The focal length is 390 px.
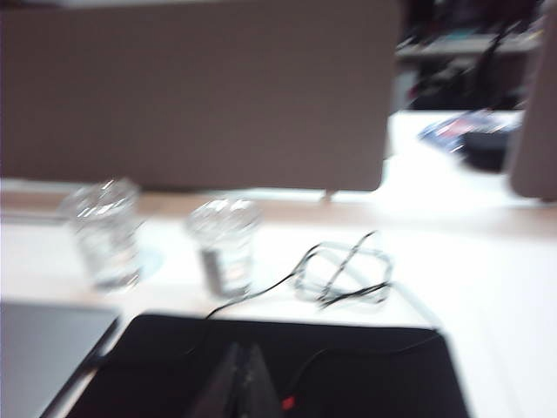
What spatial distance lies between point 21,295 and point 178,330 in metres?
0.246

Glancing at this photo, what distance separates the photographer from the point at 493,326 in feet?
1.486

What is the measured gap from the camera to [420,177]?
2.852 feet

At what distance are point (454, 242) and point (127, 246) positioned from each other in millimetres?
480

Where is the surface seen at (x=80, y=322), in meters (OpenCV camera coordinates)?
(-0.229, 0.130, 0.449)

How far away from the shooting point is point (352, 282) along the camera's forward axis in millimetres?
533

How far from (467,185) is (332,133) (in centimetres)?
32.7

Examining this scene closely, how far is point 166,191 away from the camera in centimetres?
84.0

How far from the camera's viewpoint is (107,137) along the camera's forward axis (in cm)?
77.5

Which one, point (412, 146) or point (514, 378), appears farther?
point (412, 146)

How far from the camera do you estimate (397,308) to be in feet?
1.590

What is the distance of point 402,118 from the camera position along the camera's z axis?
1.341 metres

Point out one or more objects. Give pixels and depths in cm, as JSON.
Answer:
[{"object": "black mouse mat", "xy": [365, 380], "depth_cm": 38.5}]

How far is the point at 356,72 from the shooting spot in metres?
0.635

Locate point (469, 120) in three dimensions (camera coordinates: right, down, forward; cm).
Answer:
(51.9, -24.3, 111.0)

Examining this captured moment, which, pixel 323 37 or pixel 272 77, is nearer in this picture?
pixel 323 37

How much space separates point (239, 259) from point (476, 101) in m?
3.391

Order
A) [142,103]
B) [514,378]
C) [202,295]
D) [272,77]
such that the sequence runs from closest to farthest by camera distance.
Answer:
[514,378]
[202,295]
[272,77]
[142,103]
